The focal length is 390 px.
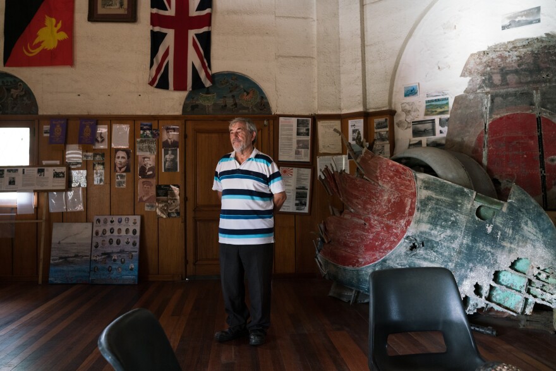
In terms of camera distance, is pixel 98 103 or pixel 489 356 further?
pixel 98 103

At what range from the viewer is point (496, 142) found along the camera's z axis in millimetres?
4270

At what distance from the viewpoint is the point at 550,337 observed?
313 centimetres

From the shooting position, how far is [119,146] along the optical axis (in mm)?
5219

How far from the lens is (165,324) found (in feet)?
11.3

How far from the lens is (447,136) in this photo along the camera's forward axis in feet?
15.1

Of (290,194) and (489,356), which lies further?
(290,194)

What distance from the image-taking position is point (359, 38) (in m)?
5.18

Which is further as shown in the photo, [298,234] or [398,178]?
[298,234]

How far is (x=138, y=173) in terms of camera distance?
17.2 feet

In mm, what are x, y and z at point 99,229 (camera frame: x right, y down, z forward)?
(-2351, 574, 5133)

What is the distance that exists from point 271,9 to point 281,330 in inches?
167

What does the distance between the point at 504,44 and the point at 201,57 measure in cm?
369

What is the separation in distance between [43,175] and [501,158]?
18.3 ft

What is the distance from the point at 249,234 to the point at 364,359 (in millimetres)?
1201

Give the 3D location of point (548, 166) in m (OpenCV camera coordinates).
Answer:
(2.81, -0.20, 4.05)

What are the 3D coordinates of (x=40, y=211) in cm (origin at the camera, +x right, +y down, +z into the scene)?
(-317, 34, 519)

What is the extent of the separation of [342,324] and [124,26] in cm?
471

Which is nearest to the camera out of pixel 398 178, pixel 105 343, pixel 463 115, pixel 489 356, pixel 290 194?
pixel 105 343

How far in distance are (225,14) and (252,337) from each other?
14.2 ft

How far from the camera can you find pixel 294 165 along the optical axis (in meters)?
5.33

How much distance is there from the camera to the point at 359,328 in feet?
10.9

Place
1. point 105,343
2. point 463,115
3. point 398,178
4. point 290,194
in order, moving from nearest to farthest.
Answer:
point 105,343 < point 398,178 < point 463,115 < point 290,194
